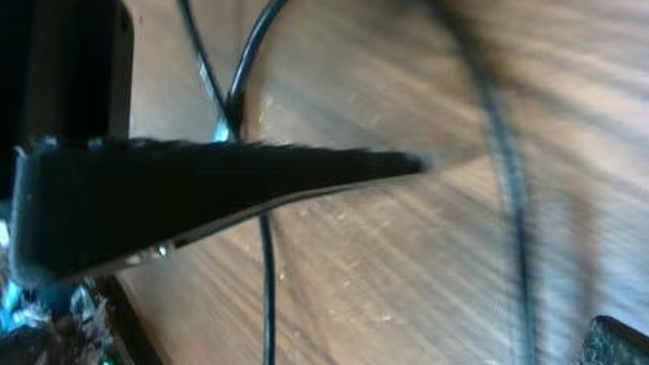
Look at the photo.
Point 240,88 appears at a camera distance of 22.9 cm.
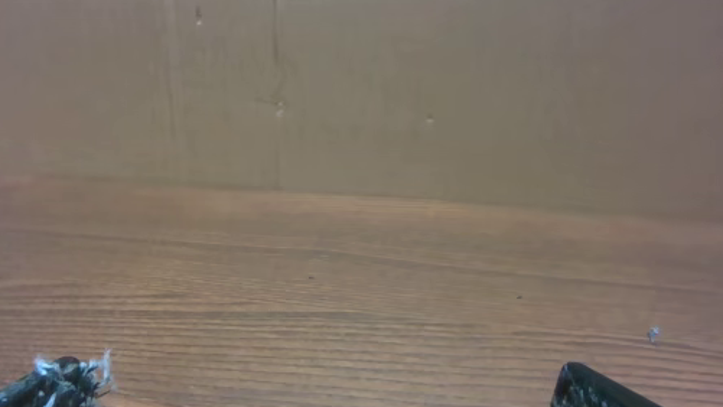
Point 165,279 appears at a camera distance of 44.1 cm.
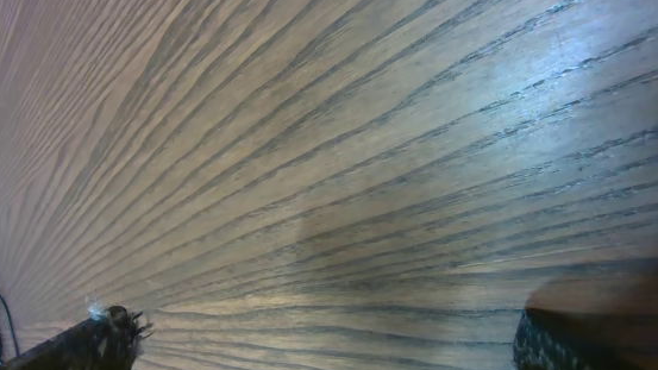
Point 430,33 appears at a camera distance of 9.7 cm.
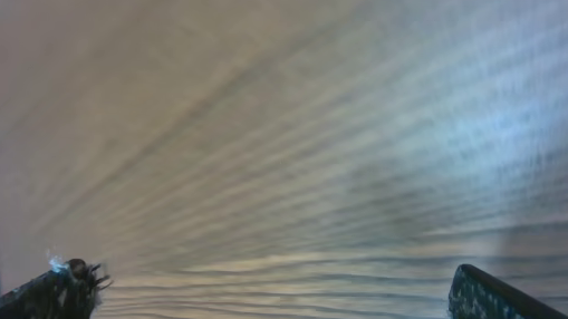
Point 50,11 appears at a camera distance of 38.6 cm.
